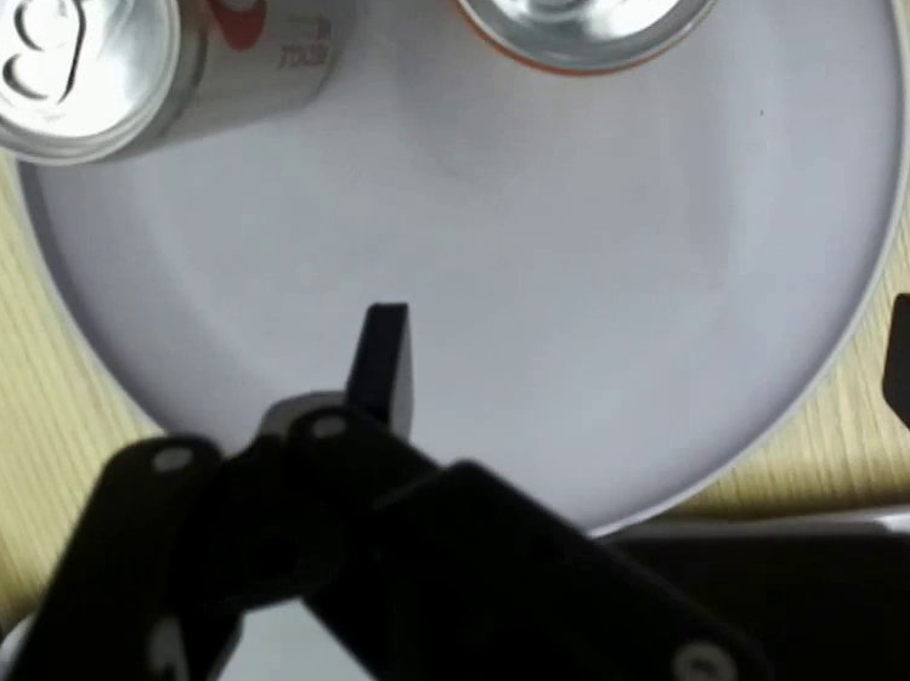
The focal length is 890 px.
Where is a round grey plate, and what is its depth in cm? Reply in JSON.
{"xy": [623, 227], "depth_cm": 27.4}
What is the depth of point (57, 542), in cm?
32.6
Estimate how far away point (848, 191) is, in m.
0.261
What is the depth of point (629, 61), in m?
0.165
